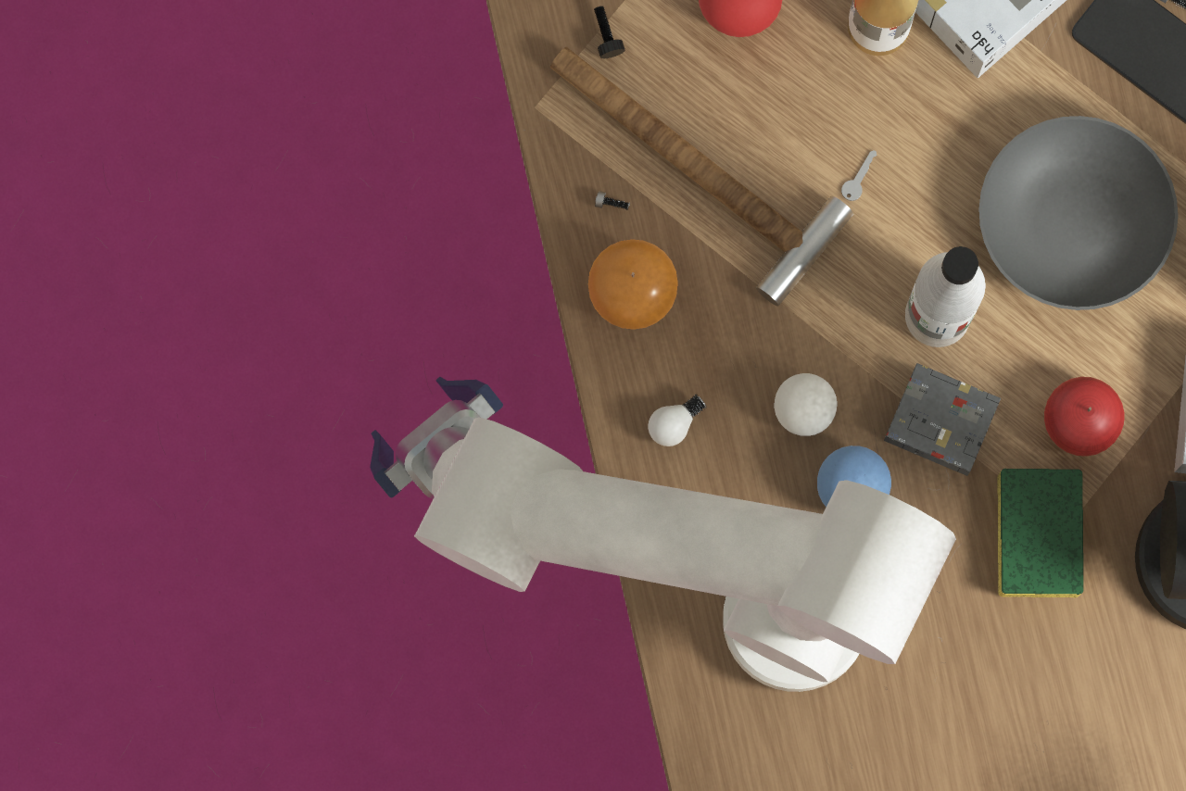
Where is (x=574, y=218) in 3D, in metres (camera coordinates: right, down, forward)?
(-0.017, -0.163, 3.326)

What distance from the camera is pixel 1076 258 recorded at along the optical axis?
10.864ft

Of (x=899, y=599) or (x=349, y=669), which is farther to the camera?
(x=349, y=669)

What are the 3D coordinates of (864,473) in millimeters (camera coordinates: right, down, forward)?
(241, 70, 3217)

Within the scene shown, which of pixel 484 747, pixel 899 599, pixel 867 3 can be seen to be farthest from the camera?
pixel 484 747

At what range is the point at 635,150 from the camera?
3.336 m

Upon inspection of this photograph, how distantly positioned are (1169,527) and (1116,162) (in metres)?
0.375

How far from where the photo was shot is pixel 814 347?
3.304 m

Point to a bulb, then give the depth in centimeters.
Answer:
(674, 421), 325.7 centimeters

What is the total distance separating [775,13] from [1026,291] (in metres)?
0.343

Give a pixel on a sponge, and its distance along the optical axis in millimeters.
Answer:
[1040, 533], 3240 millimeters

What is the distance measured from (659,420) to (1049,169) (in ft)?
1.419

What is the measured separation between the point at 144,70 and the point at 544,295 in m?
0.535

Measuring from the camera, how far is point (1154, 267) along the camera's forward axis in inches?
129.07

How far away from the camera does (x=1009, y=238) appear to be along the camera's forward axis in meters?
3.308

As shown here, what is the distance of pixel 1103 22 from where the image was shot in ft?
10.972

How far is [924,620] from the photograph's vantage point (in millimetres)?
3261

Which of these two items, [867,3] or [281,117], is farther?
[281,117]

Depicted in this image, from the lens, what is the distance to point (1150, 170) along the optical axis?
3.300m
